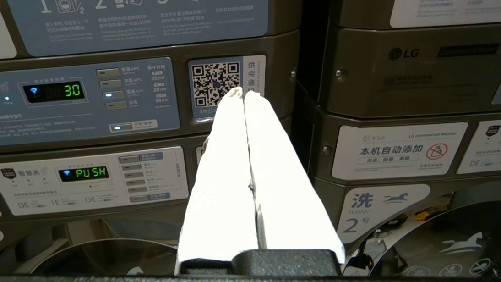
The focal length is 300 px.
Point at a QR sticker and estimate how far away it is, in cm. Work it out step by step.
Location: (216, 76)
Endpoints: (193, 86), (239, 83)
Size in pixels = √((239 − 193)² + (86 − 83)²) = 46 px
Actual size ≈ 6.2 cm
Distance = focal length × actual size / size in pixels = 300 × 6.2 / 46 = 40.4 cm
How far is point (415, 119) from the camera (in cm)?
44.8
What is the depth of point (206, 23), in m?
0.357
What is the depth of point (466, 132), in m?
0.465
